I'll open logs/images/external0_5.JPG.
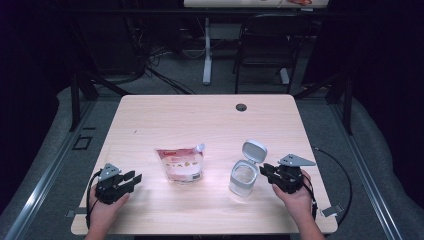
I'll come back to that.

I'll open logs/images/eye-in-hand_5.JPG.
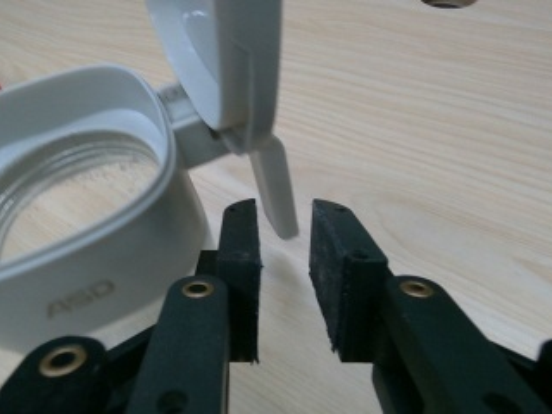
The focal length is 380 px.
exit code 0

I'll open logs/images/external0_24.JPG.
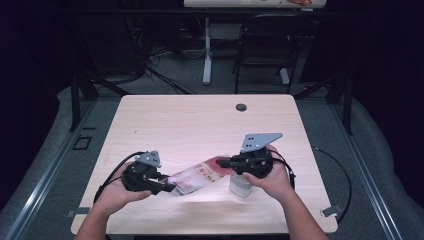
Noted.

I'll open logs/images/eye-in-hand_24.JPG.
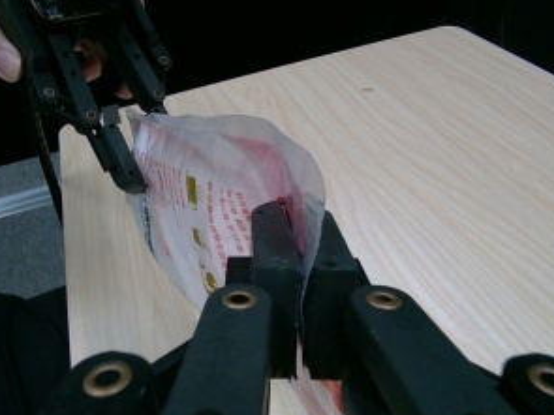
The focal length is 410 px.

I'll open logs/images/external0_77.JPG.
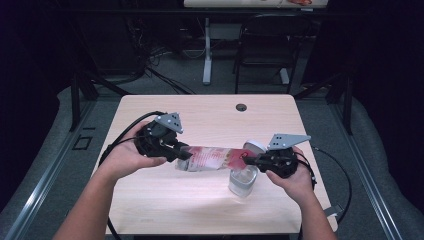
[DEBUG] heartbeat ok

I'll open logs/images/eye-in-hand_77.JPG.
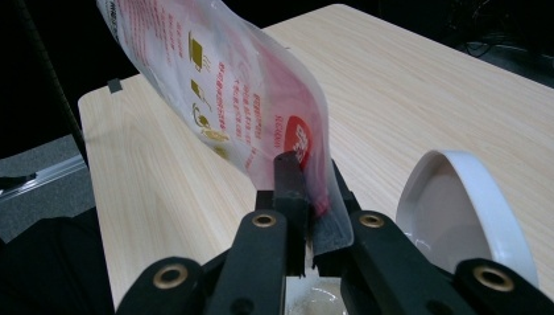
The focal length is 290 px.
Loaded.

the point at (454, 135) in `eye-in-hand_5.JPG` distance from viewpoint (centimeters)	23.8
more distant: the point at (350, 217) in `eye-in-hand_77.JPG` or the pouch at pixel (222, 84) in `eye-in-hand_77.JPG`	pouch at pixel (222, 84) in `eye-in-hand_77.JPG`
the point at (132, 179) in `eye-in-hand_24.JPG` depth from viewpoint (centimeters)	21.6
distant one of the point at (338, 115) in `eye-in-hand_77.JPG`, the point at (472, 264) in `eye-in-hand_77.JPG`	point at (338, 115) in `eye-in-hand_77.JPG`
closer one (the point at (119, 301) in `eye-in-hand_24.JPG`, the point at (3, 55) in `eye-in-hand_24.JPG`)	point at (3, 55) in `eye-in-hand_24.JPG`
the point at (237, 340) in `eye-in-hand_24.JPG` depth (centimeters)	6.2
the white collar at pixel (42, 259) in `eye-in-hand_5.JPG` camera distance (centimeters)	7.9
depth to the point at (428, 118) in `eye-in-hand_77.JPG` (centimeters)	38.2
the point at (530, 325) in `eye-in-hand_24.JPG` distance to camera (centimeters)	29.4
